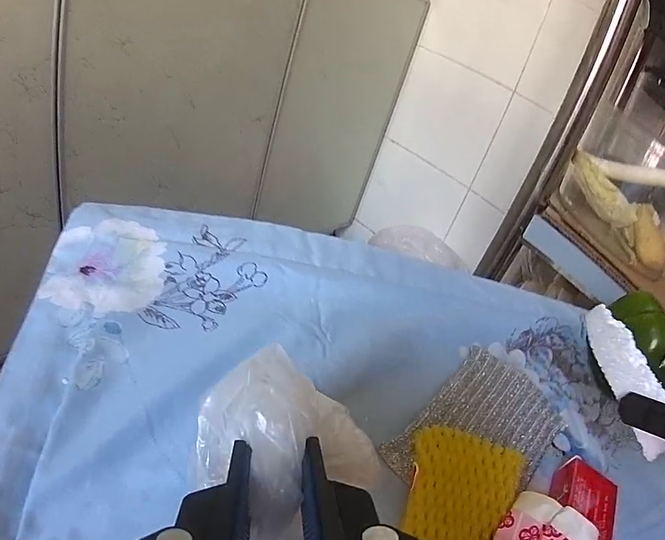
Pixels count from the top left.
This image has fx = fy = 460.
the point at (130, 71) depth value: 52.6 centimetres.
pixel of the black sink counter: Not in this picture.
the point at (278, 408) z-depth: 11.5 centimetres.
